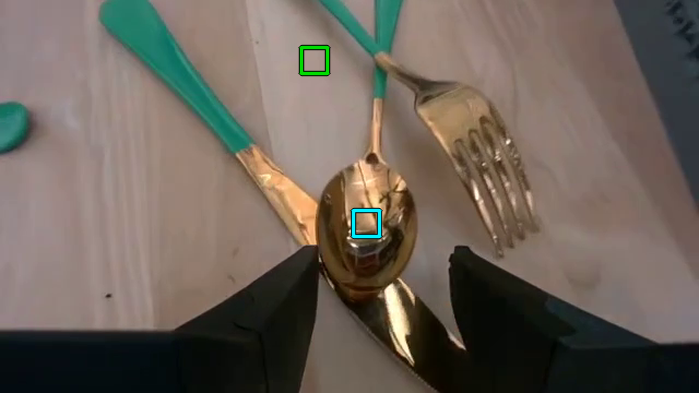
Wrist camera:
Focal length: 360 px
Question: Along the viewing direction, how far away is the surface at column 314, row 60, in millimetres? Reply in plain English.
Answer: It's about 158 mm away.

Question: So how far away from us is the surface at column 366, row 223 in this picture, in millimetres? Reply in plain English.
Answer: The depth is 107 mm.

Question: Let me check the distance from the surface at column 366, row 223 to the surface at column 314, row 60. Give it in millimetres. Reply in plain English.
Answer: About 89 mm apart.

